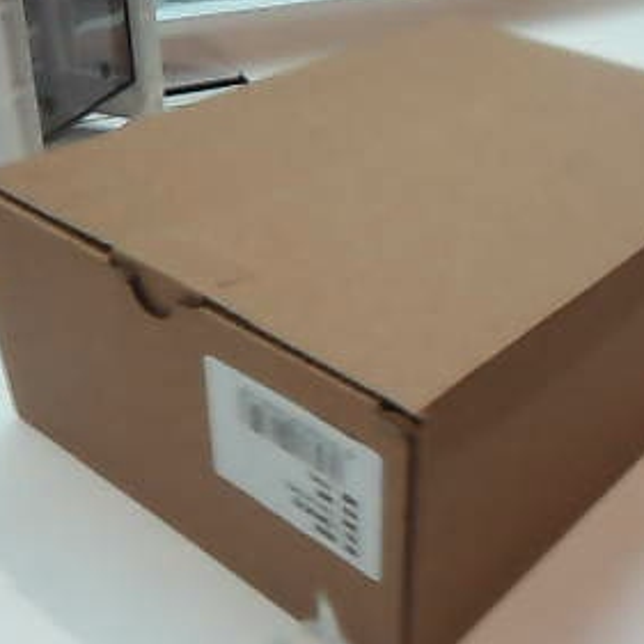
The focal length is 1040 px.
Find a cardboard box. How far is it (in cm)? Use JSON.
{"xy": [365, 310], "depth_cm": 25.8}
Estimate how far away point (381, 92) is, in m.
0.389
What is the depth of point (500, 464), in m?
0.263
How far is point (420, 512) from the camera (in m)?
0.238
